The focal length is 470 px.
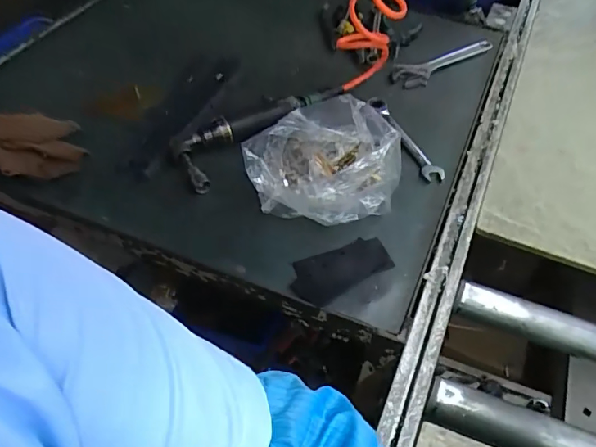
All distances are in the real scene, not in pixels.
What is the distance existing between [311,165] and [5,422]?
1.696ft

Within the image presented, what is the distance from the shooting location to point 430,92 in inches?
32.95

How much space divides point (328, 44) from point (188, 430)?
32.76 inches

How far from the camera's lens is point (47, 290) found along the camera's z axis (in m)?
0.200

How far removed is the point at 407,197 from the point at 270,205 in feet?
0.631

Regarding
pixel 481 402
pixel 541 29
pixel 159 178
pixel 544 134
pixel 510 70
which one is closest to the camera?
pixel 481 402

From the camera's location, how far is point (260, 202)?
0.625 meters

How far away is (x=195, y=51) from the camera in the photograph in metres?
1.129

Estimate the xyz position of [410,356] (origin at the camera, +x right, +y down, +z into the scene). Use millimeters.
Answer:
(130, 154, 519)

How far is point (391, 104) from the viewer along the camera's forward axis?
0.833 m

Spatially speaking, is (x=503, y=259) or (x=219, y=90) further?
(x=503, y=259)

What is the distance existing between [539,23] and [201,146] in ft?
2.558

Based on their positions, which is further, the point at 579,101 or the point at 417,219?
the point at 579,101

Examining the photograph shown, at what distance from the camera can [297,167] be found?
664 millimetres

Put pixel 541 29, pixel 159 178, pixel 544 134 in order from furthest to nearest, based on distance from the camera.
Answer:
pixel 541 29
pixel 544 134
pixel 159 178

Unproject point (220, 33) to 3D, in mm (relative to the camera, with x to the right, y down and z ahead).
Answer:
(-166, -412, 1123)

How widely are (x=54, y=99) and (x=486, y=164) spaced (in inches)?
26.68

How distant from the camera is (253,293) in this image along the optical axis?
1.859 feet

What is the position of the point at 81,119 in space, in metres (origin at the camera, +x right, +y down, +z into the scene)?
(-0.314, -0.148, 0.742)

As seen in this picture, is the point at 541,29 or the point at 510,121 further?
the point at 541,29

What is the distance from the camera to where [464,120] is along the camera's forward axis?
30.73 inches

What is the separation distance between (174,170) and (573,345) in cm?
57.1

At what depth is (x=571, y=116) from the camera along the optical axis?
2.669 ft
